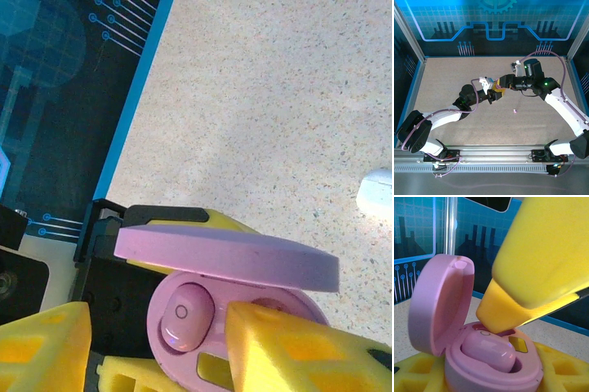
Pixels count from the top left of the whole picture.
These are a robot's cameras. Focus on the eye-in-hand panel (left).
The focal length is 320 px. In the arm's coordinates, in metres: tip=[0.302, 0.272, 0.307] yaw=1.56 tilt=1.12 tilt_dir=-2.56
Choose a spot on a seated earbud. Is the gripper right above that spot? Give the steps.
Seated earbud: at (180, 320)
Where the gripper would land: (181, 318)
Gap right in the image ~ 0.000 m
Gap up in the image ~ 0.000 m
Image right, in the arm's axes = (cos(yaw), sin(yaw)) = (cos(1.56), sin(1.56)) = (0.011, 1.000)
Image up, in the arm's axes = (-sin(yaw), cos(yaw)) = (-1.000, 0.011)
Move = gap right * image right + gap up * image up = 0.000 * (0.011, 1.000) + 0.000 * (-1.000, 0.011) = (0.000, 0.000) m
Goal = tip + move = (0.302, 0.272) + (0.000, 0.000) = (0.302, 0.272) m
Length of the move = sqrt(0.000**2 + 0.000**2) = 0.000 m
Lined up (within 0.02 m)? 0.000 < 0.02, so yes
